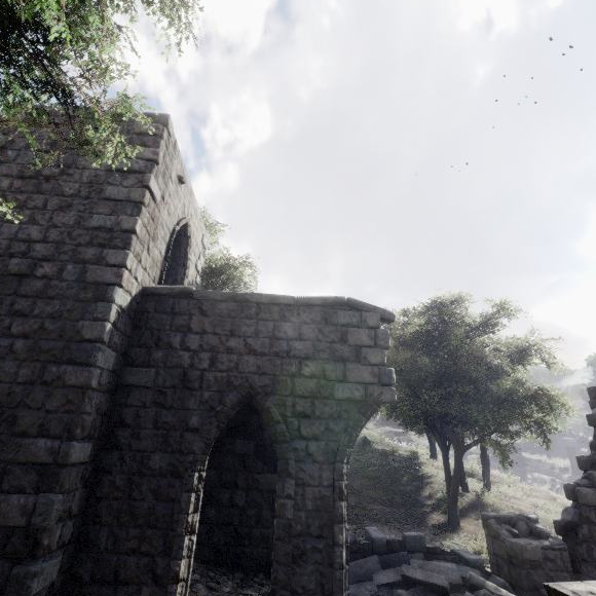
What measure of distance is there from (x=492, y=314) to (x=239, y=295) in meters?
12.7

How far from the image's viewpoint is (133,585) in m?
5.82

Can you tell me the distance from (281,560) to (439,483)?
55.7 feet

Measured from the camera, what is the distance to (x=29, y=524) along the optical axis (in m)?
5.09

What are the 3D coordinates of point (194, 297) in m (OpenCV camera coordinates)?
(-2.49, -0.02, 7.83)

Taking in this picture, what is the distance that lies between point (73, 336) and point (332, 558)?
6.33 meters

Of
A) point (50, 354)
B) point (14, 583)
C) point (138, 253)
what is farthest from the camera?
point (138, 253)

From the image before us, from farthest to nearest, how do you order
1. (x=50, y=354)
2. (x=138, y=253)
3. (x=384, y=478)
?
(x=384, y=478) > (x=138, y=253) > (x=50, y=354)

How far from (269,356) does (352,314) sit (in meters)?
2.22

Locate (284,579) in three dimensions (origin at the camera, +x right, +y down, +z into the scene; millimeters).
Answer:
(-257, 4972, 5987)

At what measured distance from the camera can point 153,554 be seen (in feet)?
19.7

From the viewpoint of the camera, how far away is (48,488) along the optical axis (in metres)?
5.29

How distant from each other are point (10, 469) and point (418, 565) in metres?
8.86

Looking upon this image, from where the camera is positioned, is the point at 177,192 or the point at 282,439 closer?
the point at 282,439

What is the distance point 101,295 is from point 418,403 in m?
14.5

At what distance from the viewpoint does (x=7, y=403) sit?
5.69 metres

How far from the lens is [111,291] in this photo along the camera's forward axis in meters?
6.54

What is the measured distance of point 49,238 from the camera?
6922 mm

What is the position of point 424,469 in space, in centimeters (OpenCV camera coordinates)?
(889, 1200, 2385)

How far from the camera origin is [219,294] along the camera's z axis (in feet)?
25.9

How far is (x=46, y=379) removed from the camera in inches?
232

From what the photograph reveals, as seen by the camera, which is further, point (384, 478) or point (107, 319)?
point (384, 478)

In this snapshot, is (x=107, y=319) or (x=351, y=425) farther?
(x=351, y=425)
